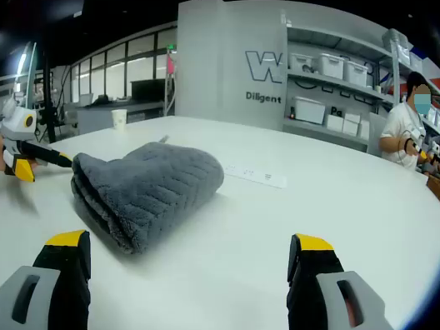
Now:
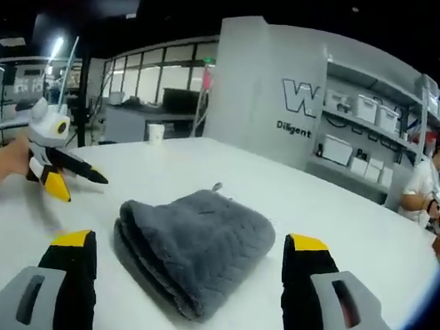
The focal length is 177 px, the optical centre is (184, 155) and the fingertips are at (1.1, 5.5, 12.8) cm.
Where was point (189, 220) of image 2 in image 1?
[132, 164]
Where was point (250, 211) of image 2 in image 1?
[191, 149]
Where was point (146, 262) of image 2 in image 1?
[89, 199]
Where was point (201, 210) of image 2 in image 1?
[145, 157]
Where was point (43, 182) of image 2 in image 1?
[14, 170]
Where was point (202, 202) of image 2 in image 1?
[148, 150]
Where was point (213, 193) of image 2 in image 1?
[160, 144]
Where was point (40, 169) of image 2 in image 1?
[11, 159]
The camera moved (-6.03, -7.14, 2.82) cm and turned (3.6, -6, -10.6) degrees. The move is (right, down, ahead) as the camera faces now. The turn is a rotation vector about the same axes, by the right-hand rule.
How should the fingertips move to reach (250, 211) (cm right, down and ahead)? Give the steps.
Match in image 1: (191, 149)
Lens distortion: too large to triangulate
Depth by eye ~ 24.3 cm
Right of the camera ~ 9.9 cm
Down from the camera ~ 8.4 cm
Offset = (right, down, depth) - fingertips = (9.9, 8.4, 24.3) - (1.1, 5.5, 12.8) = (8.8, 2.9, 11.5) cm
Between the fingers? no
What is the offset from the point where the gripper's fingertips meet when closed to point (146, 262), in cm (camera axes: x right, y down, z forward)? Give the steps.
Match in image 1: (89, 199)
Lens distortion: too large to triangulate
Depth by eye ~ 16.5 cm
Right of the camera ~ -4.2 cm
Down from the camera ~ 11.9 cm
Offset = (right, down, depth) - fingertips = (-4.2, 11.9, 16.5) - (1.1, 5.5, 12.8) = (-5.3, 6.4, 3.7) cm
Between the fingers? no
